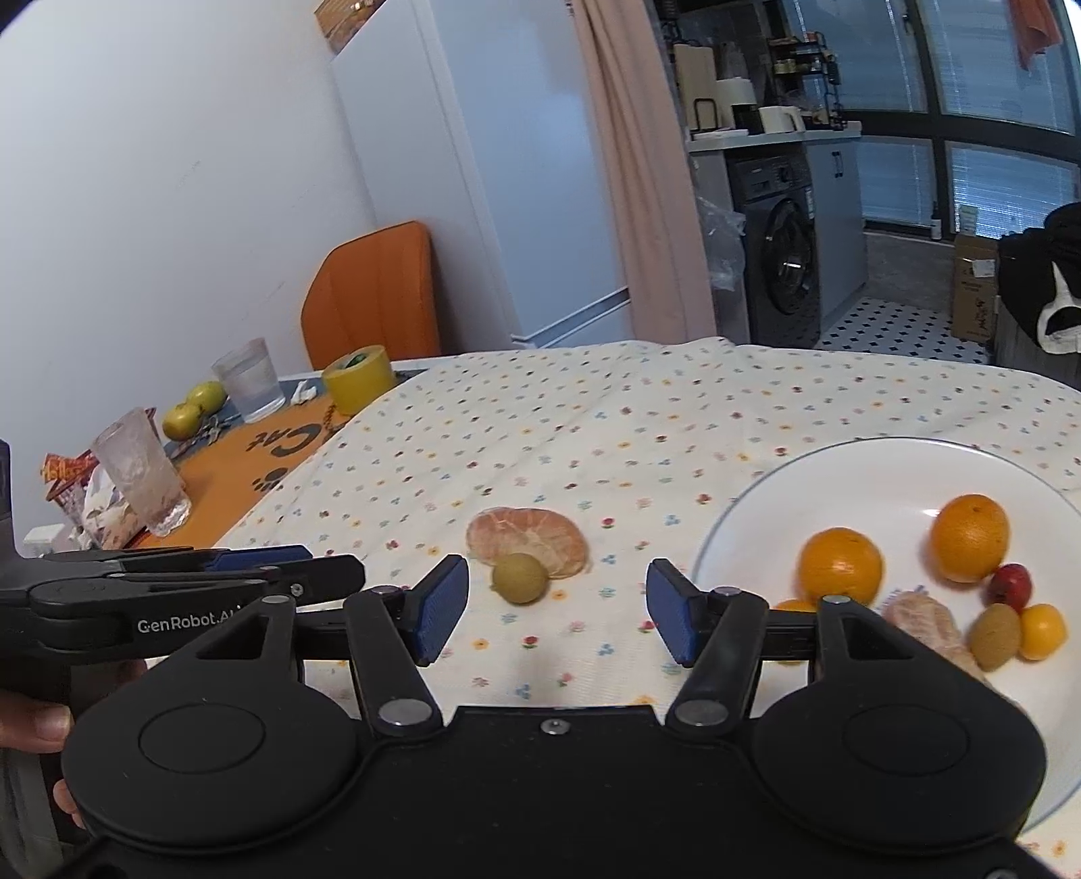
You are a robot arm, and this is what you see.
1. If the picture stays fixed, which way must the frame move to put the white plate located at (743, 500) in the centre, right or left?
right
2. In an unaltered print of this photo, which half, left or right, should you tell a friend to check for the part of the white plate located at (743, 500)?
right
